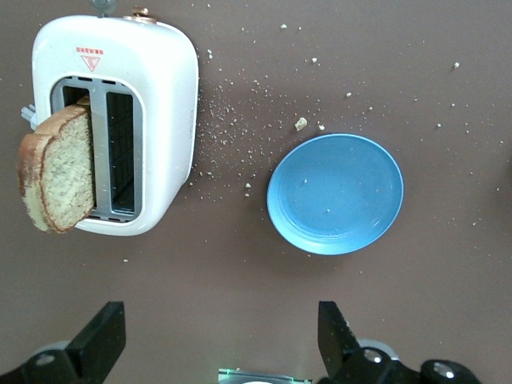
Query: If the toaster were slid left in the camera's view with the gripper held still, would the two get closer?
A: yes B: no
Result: B
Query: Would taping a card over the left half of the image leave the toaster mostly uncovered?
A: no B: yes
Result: A
